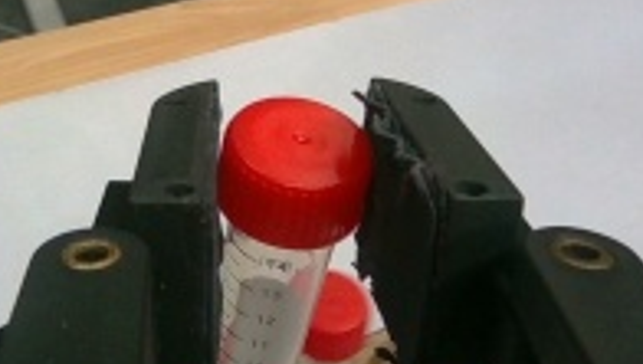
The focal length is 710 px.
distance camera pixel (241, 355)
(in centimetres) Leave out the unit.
11.1
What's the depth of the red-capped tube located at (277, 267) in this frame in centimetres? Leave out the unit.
9.8
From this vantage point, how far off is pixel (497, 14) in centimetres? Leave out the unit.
53.5
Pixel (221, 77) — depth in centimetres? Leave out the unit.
45.1
